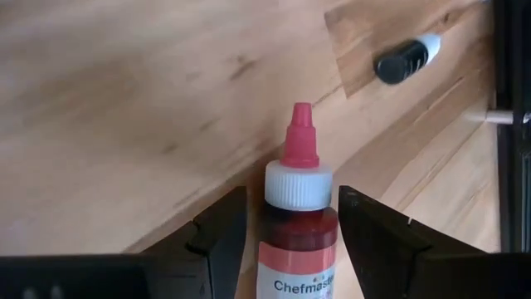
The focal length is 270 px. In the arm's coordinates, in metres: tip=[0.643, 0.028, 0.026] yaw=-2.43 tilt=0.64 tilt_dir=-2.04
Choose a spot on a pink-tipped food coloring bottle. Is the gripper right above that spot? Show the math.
Pink-tipped food coloring bottle: pixel (296, 199)
Where the gripper would land: (295, 196)
Gap right in the picture ~ -0.007 m
Gap up in the picture ~ 0.002 m
Picture right, in the arm's axes = (cos(yaw), sin(yaw)) = (cos(-2.43), sin(-2.43)) = (-0.757, -0.653)
Picture up, in the arm's axes = (-sin(yaw), cos(yaw)) = (0.653, -0.757)
Move = gap right * picture right + gap up * picture up = -0.007 * (-0.757, -0.653) + 0.002 * (0.653, -0.757) = (0.007, 0.003) m
Target = tip + move = (0.643, 0.028) + (0.007, 0.003) = (0.650, 0.031) m
Distance to move = sqrt(0.007**2 + 0.003**2) = 0.008 m
Lined up (within 0.02 m)? 0.008 < 0.02, so yes
